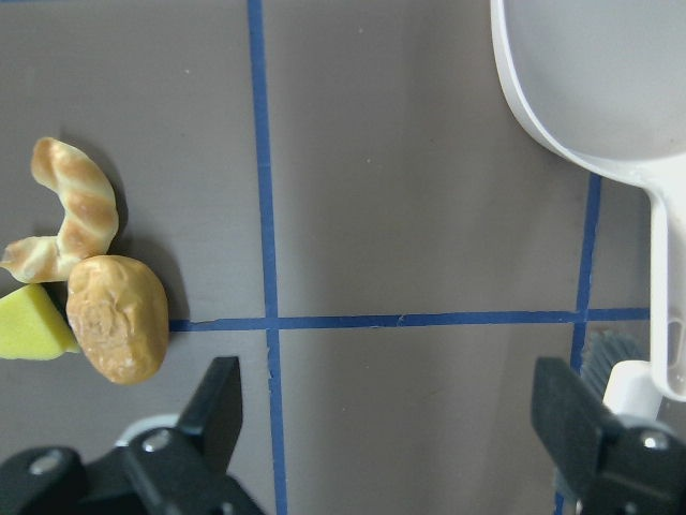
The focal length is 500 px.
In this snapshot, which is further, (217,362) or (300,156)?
(300,156)

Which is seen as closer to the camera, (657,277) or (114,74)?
(657,277)

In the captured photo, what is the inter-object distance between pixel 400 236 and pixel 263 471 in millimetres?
217

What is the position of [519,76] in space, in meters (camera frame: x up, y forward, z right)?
(0.125, 0.344, 0.119)

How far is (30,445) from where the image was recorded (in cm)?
39.1

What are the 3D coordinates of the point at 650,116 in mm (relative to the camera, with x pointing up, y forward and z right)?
(101, 356, 218)

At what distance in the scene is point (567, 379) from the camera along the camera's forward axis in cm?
12.3

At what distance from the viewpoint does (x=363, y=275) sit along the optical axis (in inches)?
14.59

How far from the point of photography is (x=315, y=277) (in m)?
0.370

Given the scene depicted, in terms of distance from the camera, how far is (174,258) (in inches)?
14.40

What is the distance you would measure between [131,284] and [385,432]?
220mm

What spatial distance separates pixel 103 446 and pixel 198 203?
0.211 m

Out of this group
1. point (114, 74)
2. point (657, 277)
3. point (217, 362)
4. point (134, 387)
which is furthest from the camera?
point (134, 387)

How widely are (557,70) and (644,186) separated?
10.1cm

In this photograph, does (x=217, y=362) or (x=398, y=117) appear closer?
(x=217, y=362)

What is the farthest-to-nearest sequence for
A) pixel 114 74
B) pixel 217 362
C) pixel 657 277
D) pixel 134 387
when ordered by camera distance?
pixel 134 387 → pixel 114 74 → pixel 657 277 → pixel 217 362

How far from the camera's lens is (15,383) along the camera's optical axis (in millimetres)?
385

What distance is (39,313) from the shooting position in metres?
0.343

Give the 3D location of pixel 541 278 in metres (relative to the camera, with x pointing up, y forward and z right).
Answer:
(-0.017, 0.374, 0.146)

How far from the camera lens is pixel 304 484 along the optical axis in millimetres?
398

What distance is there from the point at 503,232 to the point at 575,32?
14.5 centimetres

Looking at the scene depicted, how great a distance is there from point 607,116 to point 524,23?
0.089 metres

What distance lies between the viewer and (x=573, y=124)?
0.355m
